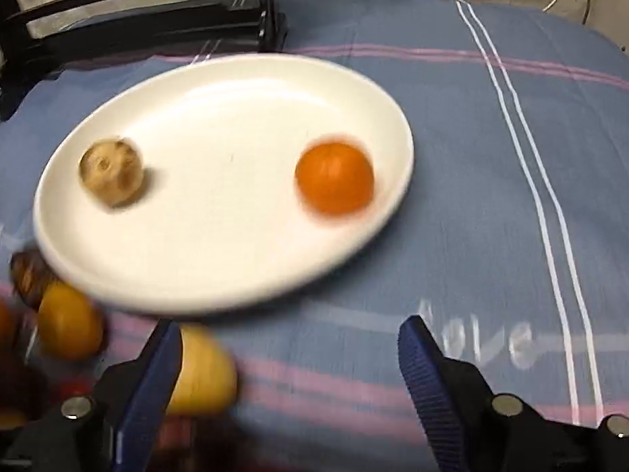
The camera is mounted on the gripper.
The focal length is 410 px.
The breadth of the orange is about 5 cm.
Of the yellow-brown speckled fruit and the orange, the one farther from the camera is the yellow-brown speckled fruit.
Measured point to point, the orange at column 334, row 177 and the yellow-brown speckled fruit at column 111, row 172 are 15 cm apart.
